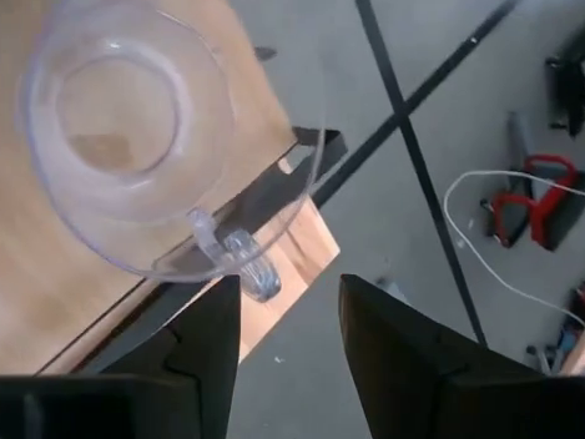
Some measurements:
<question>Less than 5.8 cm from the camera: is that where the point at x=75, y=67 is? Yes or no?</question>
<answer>no</answer>
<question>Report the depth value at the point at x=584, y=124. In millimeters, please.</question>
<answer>approximately 2746 mm</answer>
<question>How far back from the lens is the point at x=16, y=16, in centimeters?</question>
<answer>approximately 13.0 cm</answer>
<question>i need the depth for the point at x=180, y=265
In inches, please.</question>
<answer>approximately 7.1 in</answer>
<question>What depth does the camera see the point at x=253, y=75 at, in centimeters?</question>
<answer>approximately 18.8 cm</answer>
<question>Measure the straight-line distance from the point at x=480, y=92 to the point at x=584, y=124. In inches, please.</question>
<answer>approximately 47.4 in</answer>
